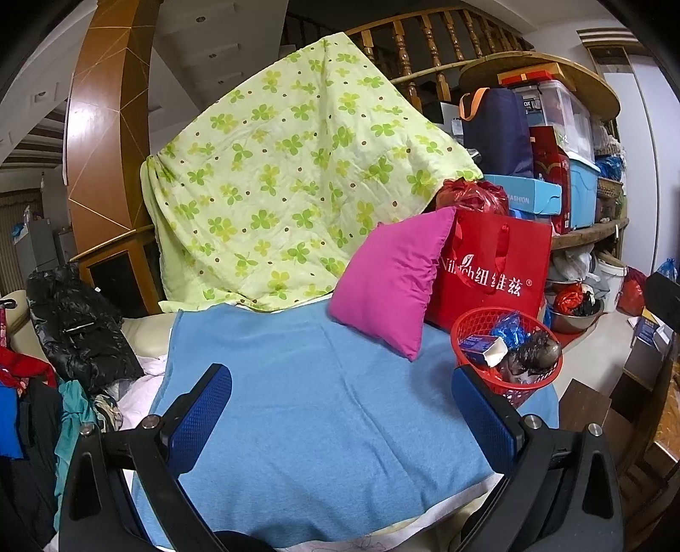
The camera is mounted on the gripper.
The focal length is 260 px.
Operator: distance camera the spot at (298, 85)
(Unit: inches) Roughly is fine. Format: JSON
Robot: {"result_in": 40}
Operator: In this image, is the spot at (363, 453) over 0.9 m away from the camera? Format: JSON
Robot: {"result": false}
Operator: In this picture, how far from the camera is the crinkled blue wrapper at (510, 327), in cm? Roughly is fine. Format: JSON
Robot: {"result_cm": 45}
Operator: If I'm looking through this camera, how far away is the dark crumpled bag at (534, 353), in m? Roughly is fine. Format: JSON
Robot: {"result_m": 0.38}
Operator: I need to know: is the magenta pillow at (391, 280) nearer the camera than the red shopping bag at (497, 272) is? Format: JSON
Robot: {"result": false}
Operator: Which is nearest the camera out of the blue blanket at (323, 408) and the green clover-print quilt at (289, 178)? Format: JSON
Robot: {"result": "blue blanket"}
